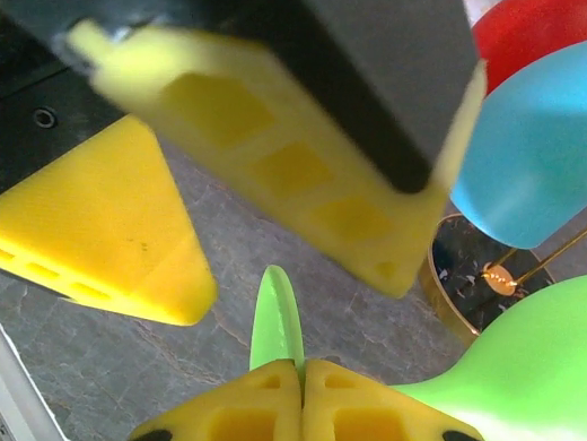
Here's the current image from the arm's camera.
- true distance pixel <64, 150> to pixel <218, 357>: 8.4 inches
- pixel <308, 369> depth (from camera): 3.3 inches
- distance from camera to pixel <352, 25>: 1.6 inches
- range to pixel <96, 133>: 4.7 inches
